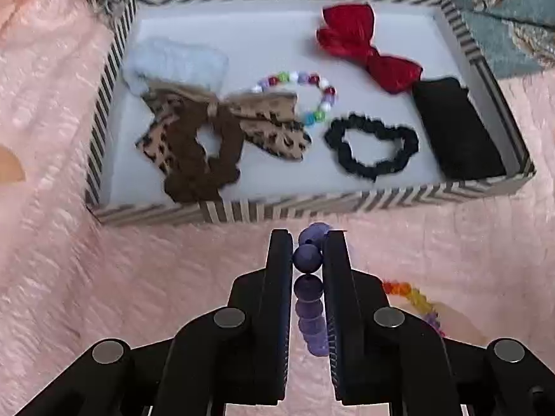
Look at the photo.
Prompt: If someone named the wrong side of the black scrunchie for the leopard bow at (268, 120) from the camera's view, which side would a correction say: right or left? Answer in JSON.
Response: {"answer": "left"}

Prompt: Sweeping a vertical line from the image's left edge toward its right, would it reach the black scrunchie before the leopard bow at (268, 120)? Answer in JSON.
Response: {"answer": "no"}

